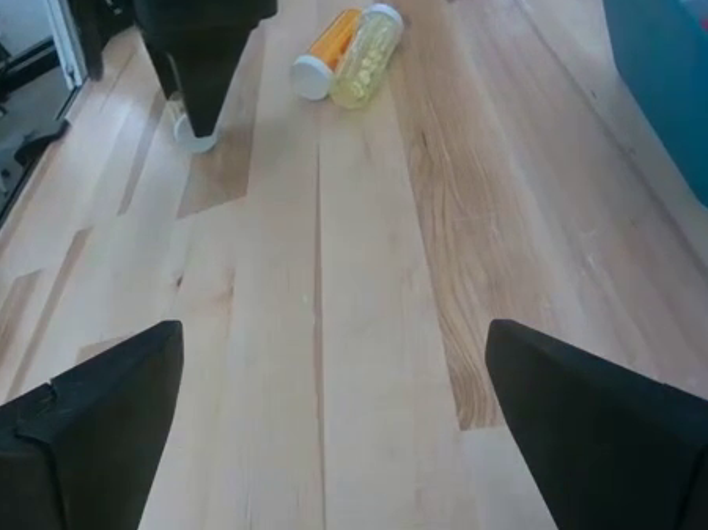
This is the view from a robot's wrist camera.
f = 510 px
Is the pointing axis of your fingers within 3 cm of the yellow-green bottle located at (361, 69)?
no
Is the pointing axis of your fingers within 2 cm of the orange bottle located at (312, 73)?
no
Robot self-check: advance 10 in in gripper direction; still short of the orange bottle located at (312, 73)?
no
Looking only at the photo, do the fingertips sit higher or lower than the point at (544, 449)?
higher
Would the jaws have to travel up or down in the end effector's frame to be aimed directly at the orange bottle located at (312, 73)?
up
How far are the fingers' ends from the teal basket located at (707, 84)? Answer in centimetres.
10.9 cm
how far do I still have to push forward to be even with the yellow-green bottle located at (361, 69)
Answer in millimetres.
208 mm
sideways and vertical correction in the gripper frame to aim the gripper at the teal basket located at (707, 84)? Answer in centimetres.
9.1 cm to the right / 5.1 cm up
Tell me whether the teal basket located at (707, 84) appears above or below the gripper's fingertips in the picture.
above
